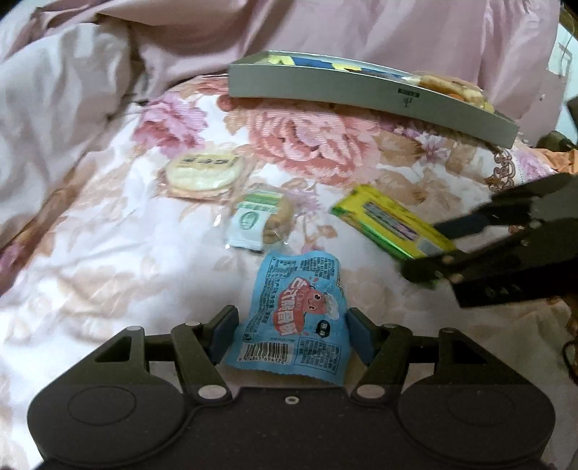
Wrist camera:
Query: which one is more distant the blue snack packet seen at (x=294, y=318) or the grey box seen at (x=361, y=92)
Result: The grey box
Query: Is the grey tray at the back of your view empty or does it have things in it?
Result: It has things in it.
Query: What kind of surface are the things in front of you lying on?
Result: They are lying on a pale cloth with a floral pattern.
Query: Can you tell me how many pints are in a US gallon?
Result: Eight pints.
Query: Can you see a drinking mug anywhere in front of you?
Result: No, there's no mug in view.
